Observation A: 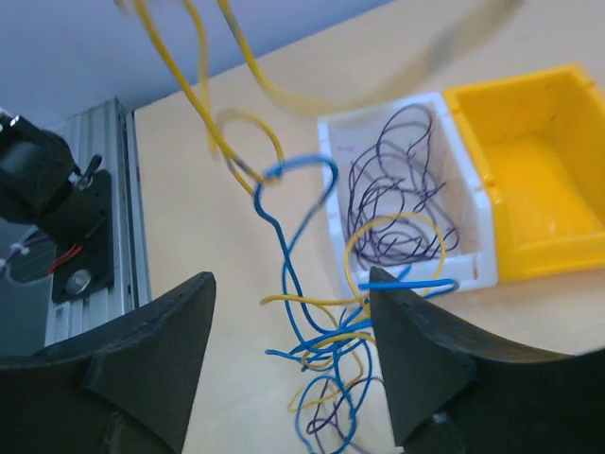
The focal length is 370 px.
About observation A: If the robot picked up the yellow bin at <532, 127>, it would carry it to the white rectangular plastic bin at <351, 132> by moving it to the left in the frame.
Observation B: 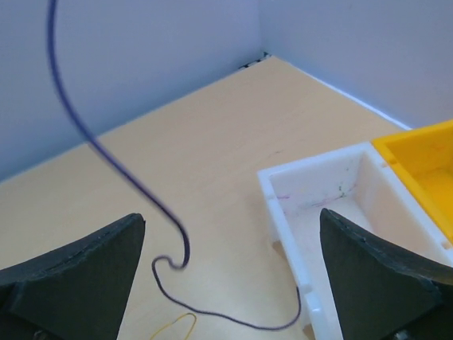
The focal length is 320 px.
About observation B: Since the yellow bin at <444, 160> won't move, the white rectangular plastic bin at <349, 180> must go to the right in the image to meet it.
